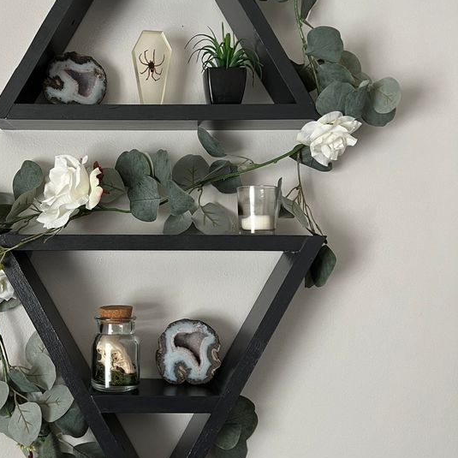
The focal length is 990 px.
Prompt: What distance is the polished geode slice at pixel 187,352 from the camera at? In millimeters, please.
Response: 1273 millimeters

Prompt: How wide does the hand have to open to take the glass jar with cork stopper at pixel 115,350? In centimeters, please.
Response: 6.0 centimeters

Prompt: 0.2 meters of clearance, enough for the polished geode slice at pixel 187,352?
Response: yes

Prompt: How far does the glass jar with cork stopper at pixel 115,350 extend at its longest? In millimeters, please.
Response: 110 millimeters

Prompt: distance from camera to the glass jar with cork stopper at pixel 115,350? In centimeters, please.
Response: 124.9 centimeters

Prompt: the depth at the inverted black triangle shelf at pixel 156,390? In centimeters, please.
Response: 125.9 centimeters

